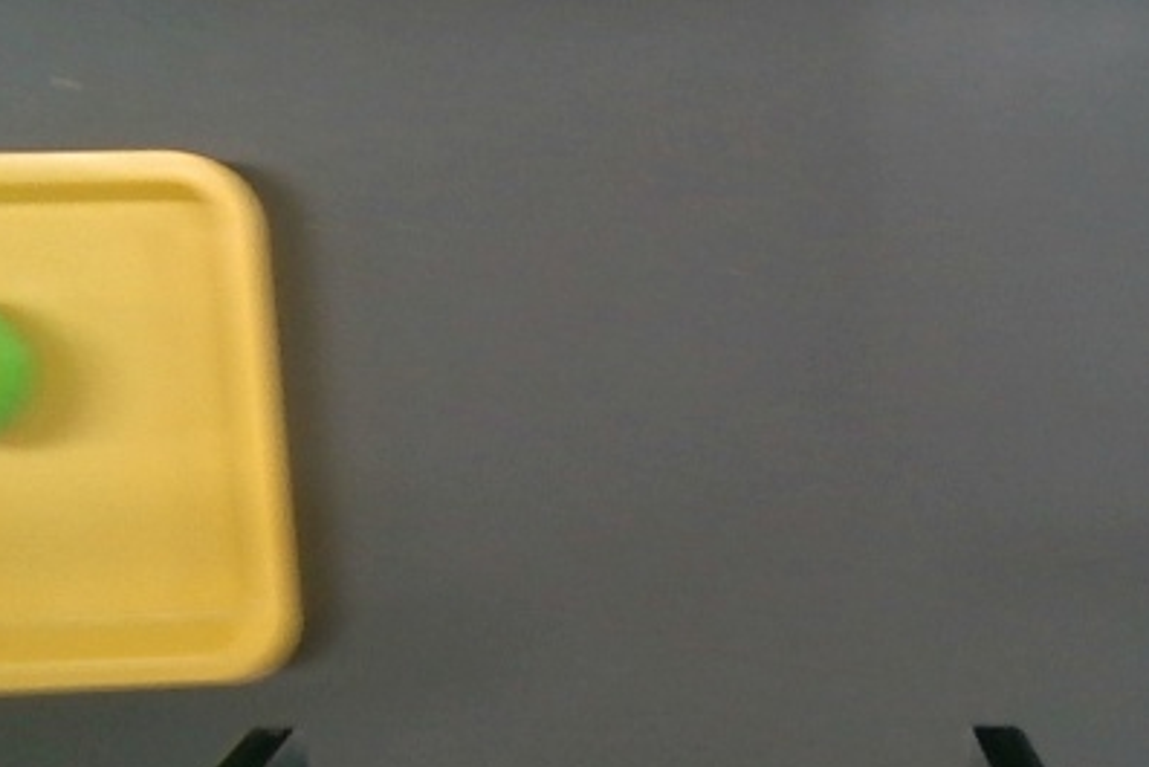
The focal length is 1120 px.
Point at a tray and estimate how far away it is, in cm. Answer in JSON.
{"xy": [105, 542], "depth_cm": 57.7}
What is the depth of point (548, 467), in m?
0.592
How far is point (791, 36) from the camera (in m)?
0.563
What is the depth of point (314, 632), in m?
0.597
